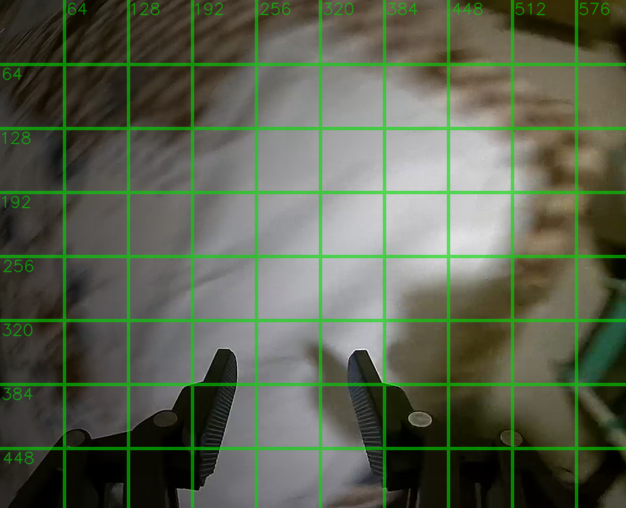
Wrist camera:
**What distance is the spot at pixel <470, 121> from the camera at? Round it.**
Roughly 19 centimeters.

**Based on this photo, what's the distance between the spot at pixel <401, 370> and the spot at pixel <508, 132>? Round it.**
Roughly 19 centimeters.

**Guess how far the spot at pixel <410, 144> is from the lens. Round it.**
Roughly 20 centimeters.

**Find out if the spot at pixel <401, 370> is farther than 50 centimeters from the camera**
No.

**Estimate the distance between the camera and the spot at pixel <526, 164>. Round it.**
Roughly 19 centimeters.

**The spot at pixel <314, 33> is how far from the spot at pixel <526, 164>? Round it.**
Roughly 19 centimeters.

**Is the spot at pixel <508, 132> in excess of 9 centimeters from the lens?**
Yes.

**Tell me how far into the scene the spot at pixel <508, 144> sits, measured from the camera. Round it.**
Roughly 19 centimeters.

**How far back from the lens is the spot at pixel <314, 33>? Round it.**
Roughly 21 centimeters.

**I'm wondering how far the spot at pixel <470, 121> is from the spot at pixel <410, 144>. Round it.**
Roughly 5 centimeters.

